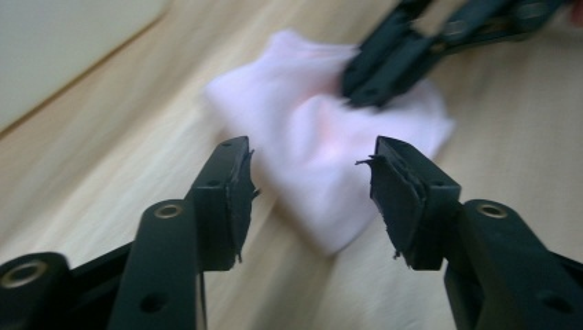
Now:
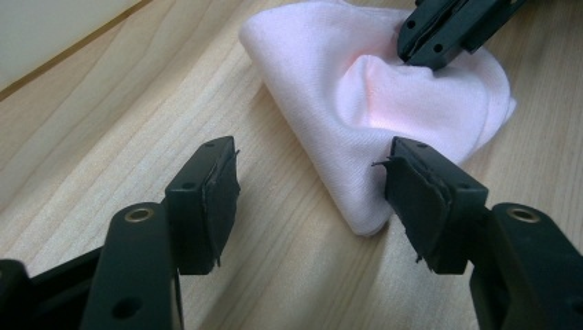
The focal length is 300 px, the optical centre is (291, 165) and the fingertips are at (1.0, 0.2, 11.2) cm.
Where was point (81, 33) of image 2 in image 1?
[69, 76]
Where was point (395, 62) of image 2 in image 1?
[340, 102]
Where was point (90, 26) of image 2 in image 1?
[76, 70]
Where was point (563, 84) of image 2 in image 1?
[502, 107]
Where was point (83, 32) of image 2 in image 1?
[70, 75]
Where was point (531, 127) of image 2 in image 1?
[471, 148]
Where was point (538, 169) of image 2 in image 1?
[478, 186]
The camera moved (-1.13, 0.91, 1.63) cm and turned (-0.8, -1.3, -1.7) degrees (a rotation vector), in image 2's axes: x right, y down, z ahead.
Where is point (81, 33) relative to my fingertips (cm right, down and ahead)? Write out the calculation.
In image 1: (69, 76)
Lens distortion: small
Corrected for the turn = (69, 76) rotated by (0.8, 1.3, 1.7) degrees = (81, 67)
Parallax in y = 67 - 33 = 34 px
Pixels from centre = 67 - 165 = -98 px
Depth = (focal length * move down - pixels from centre * move ahead) / parallax = (300 * 0.91 - (-98) * 1.63) / 34 = (273 - (-159.74)) / 34 = 432.74 / 34 = 12.7 cm
Right of the camera = (x - centre x) * depth / focal length = (81 - 291) * 12.7 / 300 = -8.9 cm
Down from the camera = (y - centre y) * depth / focal length = (33 - 165) * 12.7 / 300 = -5.6 cm
From the fingertips = (right, down, depth) - fingertips = (-8.9, -5.6, 12.7) - (1.0, 0.2, 11.2) = (-9.9, -5.8, 1.5) cm
Between the fingers? no
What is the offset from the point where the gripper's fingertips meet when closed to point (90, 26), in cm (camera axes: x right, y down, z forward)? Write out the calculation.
In image 1: (76, 70)
Lens distortion: small
Corrected for the turn = (76, 70) rotated by (0.8, 1.3, 1.7) degrees = (88, 61)
Parallax in y = 61 - 26 = 35 px
Pixels from centre = 61 - 165 = -104 px
Depth = (focal length * move down - pixels from centre * move ahead) / parallax = (300 * 0.91 - (-104) * 1.63) / 35 = (273 - (-169.52)) / 35 = 442.52 / 35 = 12.6 cm
Right of the camera = (x - centre x) * depth / focal length = (90 - 291) * 12.6 / 300 = -8.4 cm
Down from the camera = (y - centre y) * depth / focal length = (26 - 165) * 12.6 / 300 = -5.8 cm
From the fingertips = (right, down, depth) - fingertips = (-8.4, -5.8, 12.6) - (1.0, 0.2, 11.2) = (-9.4, -6.0, 1.4) cm
Between the fingers? no
